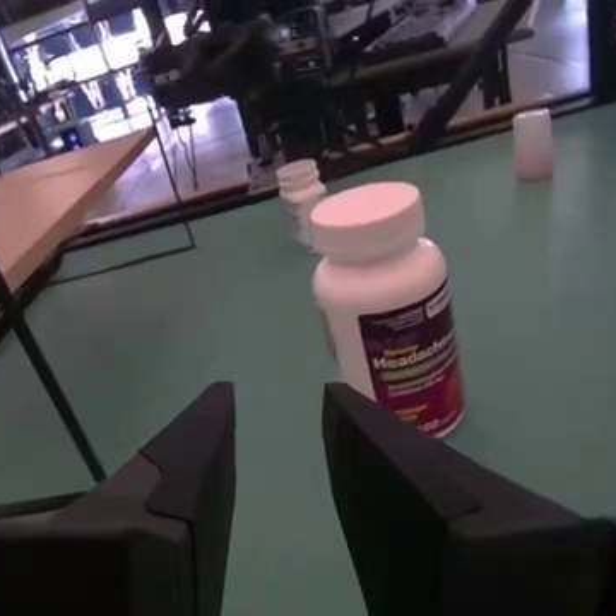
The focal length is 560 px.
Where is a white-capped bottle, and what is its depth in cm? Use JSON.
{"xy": [382, 274], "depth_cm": 25.6}
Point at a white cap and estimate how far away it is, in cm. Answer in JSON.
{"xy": [370, 219], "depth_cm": 24.7}
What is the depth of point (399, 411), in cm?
28.6
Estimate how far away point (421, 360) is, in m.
0.271
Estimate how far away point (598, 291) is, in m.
0.376
